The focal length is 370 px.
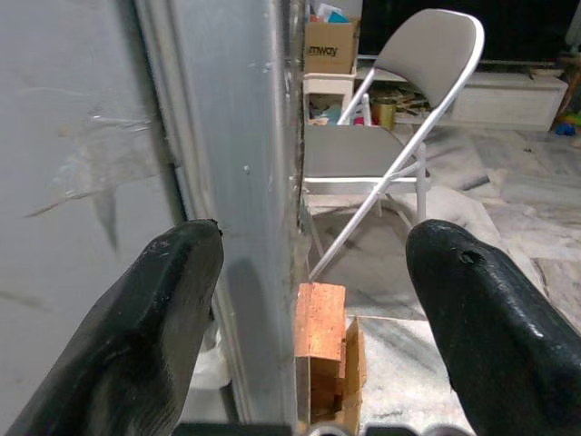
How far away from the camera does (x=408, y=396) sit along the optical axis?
0.89 meters

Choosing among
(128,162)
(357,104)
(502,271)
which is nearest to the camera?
(502,271)

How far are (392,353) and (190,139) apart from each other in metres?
0.97

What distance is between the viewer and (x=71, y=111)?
11.7 cm

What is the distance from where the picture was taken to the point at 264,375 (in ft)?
0.74

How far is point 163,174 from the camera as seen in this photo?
0.443 ft

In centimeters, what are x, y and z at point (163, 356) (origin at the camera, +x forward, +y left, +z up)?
(6.3, 2.2, -2.4)

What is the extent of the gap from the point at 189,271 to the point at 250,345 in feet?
0.47

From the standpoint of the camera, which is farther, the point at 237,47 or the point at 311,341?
the point at 311,341

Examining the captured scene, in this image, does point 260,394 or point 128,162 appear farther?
point 260,394

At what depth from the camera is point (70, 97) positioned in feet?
0.38

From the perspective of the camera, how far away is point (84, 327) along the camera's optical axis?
61 millimetres

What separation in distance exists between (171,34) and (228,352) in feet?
0.54

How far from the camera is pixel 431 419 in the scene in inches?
33.48

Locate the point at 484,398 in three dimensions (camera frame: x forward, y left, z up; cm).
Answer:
(6.7, -3.5, -3.3)

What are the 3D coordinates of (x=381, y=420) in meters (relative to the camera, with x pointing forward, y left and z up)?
(0.849, -0.203, -0.467)

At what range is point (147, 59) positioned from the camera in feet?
0.36

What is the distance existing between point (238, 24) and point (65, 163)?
0.244 feet

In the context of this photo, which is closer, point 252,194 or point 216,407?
point 252,194

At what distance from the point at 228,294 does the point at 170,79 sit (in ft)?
0.34

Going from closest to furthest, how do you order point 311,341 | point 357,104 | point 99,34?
1. point 99,34
2. point 311,341
3. point 357,104

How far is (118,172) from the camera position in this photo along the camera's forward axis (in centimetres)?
13.1

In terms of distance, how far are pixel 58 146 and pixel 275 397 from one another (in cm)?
19.4
